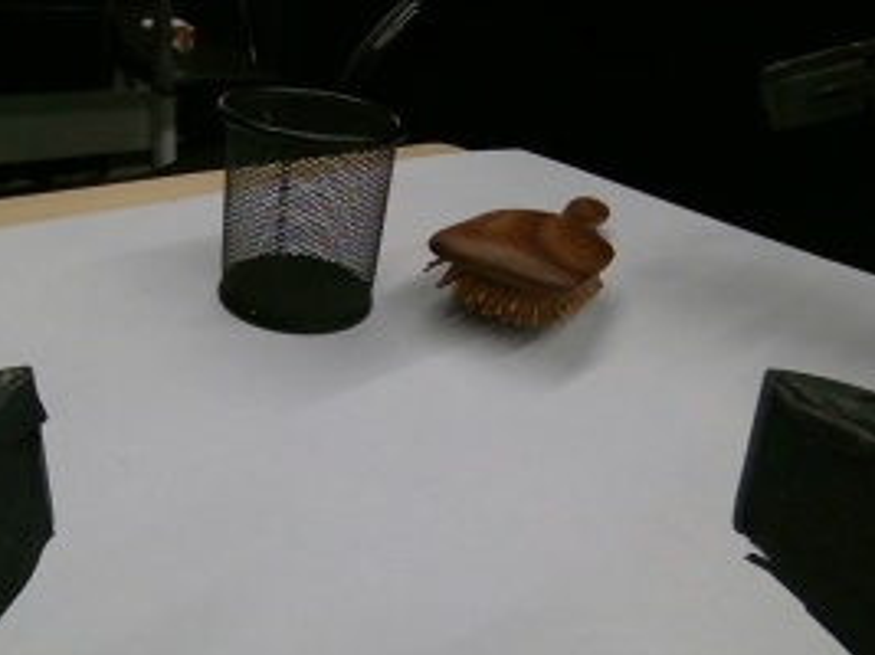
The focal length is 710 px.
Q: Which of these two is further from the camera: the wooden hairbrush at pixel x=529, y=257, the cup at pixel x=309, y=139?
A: The wooden hairbrush.
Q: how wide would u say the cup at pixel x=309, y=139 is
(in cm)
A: I'd estimate 7.7 cm.
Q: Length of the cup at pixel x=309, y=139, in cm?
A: Roughly 12.7 cm.
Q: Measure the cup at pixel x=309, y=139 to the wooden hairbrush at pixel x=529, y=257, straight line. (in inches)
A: Around 4.8 in, point to point.
